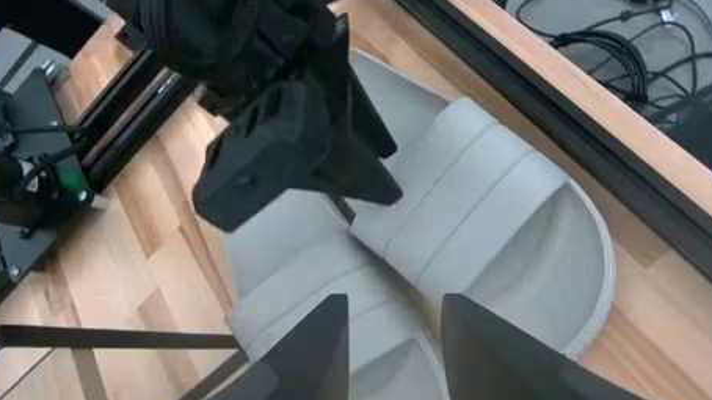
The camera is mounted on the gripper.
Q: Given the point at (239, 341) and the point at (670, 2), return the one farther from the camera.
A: the point at (670, 2)
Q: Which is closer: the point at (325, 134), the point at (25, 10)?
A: the point at (325, 134)
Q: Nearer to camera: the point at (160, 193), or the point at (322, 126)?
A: the point at (322, 126)
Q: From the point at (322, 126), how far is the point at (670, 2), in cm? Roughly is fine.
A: 126 centimetres
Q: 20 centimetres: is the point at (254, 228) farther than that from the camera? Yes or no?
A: yes
